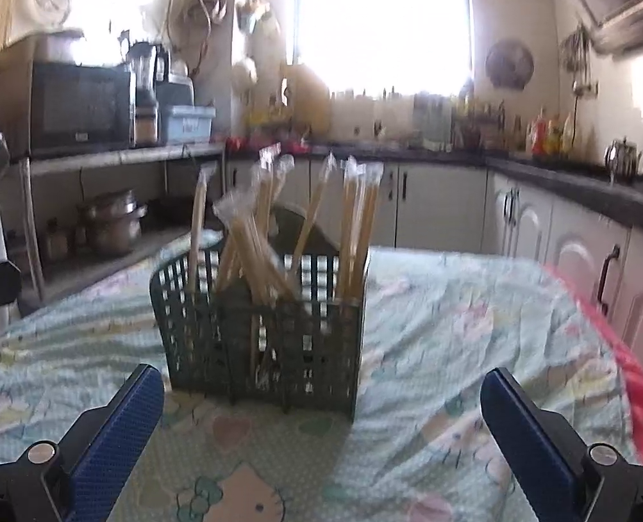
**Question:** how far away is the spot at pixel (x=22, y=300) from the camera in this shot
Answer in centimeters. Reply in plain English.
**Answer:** From the viewpoint of this photo, the spot at pixel (x=22, y=300) is 84.7 centimetres away.

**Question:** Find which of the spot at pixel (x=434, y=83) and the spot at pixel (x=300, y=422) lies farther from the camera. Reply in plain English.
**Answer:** Of the two, the spot at pixel (x=434, y=83) and the spot at pixel (x=300, y=422), the farther is the spot at pixel (x=434, y=83).

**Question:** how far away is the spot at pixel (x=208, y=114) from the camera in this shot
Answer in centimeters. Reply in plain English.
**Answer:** The spot at pixel (x=208, y=114) appears at a camera distance of 173.0 centimetres.

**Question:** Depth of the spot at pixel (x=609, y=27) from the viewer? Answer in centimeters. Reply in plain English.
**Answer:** The depth of the spot at pixel (x=609, y=27) is 103.9 centimetres.

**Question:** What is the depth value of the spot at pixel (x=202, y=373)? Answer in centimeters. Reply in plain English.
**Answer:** Looking through the camera, the spot at pixel (x=202, y=373) is about 32.5 centimetres away.

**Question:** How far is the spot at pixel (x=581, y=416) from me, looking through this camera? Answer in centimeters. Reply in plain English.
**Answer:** The spot at pixel (x=581, y=416) is at a depth of 27.2 centimetres.

